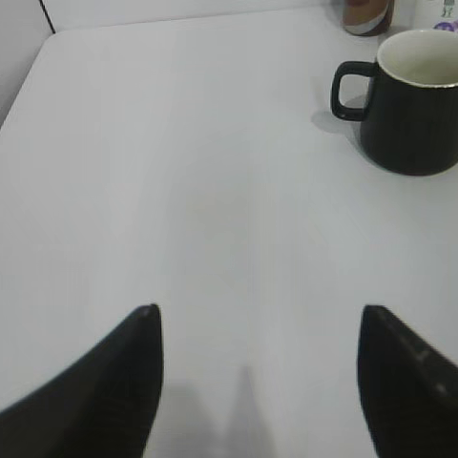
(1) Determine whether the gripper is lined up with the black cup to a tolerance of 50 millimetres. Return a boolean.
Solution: false
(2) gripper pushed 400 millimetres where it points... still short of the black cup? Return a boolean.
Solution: false
